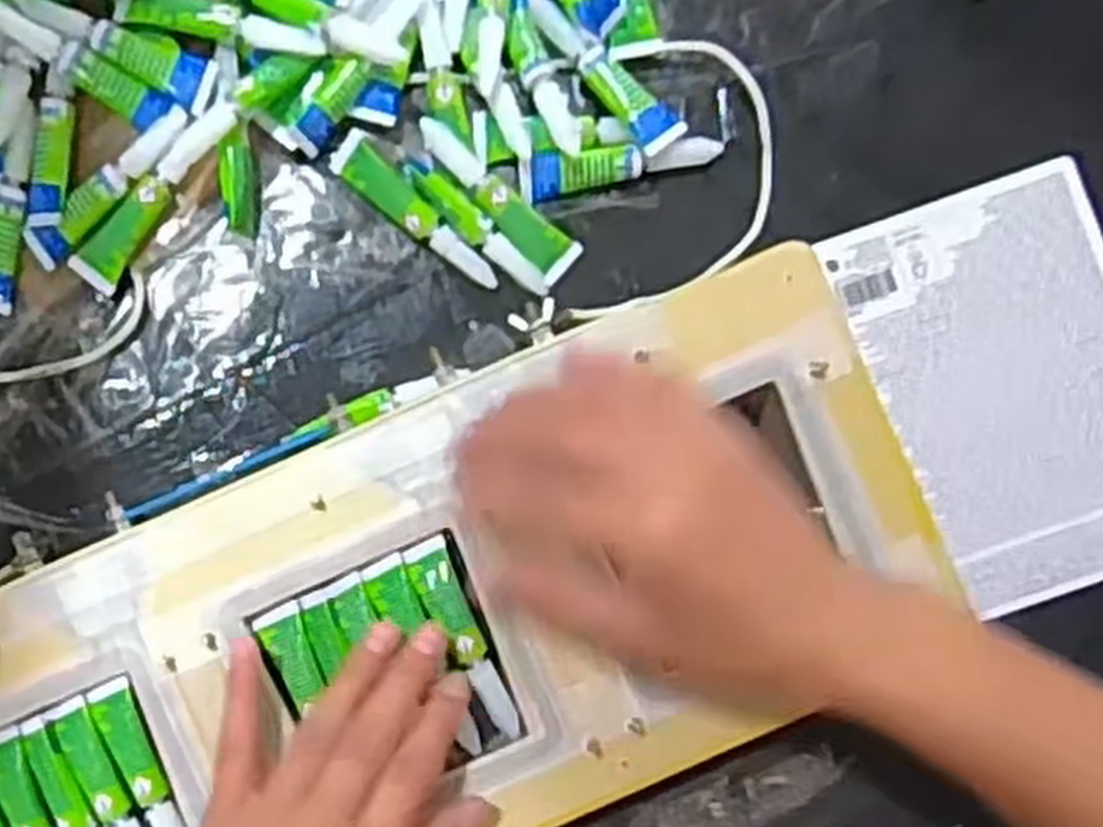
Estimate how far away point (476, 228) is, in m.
0.452
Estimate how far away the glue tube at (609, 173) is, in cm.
45.7
